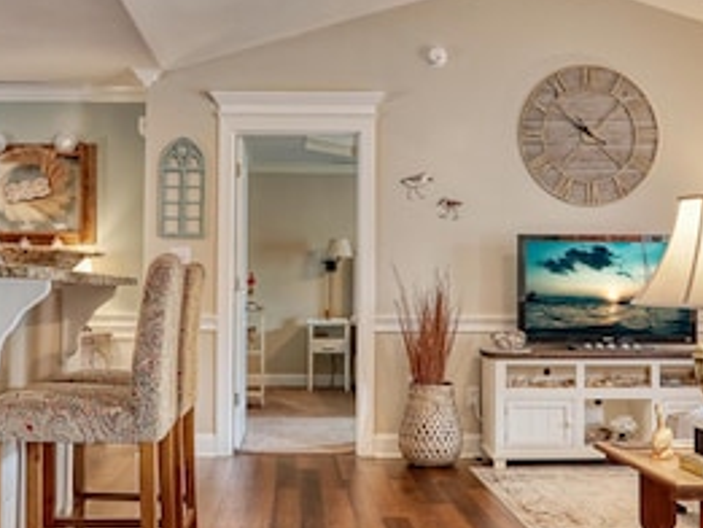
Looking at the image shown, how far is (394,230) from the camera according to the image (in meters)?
5.28

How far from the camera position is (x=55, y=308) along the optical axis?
2919mm

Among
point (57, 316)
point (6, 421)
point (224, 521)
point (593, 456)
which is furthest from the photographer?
point (593, 456)

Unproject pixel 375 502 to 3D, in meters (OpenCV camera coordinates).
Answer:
(0.11, 1.15, 4.08)

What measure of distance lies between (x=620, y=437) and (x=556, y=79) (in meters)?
2.25

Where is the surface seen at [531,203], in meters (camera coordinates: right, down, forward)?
(1.12, -0.38, 5.35)

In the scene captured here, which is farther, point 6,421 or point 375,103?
point 375,103

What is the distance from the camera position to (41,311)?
277cm

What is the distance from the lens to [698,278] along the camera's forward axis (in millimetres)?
2211

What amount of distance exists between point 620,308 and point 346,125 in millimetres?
1999

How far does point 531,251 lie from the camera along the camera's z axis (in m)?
5.19

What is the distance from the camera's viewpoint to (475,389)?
5.27m

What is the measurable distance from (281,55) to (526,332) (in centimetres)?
229

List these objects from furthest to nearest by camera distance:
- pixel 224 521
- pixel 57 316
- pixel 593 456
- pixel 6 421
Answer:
pixel 593 456 > pixel 224 521 > pixel 57 316 > pixel 6 421

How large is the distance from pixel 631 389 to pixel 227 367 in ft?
7.84

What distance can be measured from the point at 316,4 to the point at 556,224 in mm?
2017

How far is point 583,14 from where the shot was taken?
544 cm

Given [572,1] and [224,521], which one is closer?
[224,521]

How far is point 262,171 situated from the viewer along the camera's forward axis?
863 cm

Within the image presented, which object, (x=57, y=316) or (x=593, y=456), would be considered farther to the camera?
(x=593, y=456)

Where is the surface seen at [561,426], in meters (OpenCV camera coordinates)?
(1.21, 0.95, 4.96)

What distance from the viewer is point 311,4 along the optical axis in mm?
4763

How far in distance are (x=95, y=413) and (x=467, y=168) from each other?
11.9 feet
